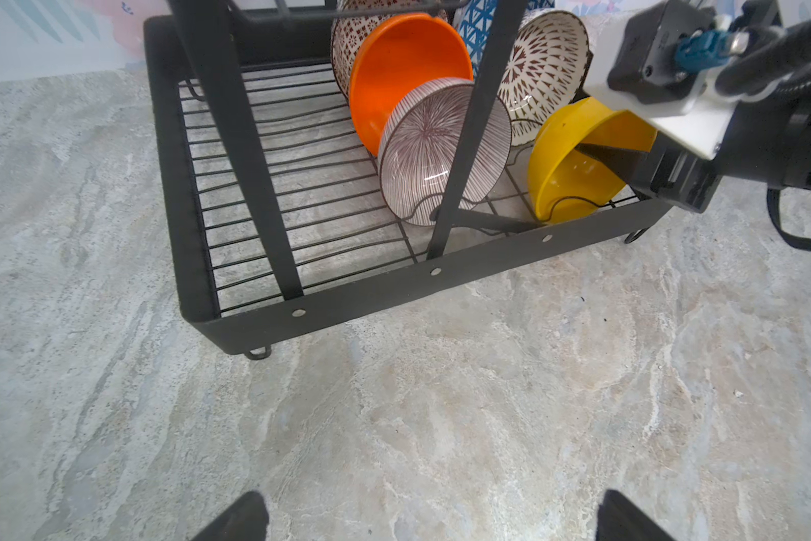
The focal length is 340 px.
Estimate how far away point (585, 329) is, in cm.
31.1
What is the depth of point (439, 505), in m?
0.238
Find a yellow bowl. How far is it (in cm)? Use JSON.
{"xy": [574, 184], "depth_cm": 33.7}
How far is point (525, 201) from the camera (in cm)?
34.6
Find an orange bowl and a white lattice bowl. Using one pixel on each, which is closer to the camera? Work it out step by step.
Orange bowl: at (411, 51), depth ≈ 28.8 cm
White lattice bowl: at (547, 64), depth ≈ 36.0 cm
Depths: 28.8 < 36.0
Closer: orange bowl
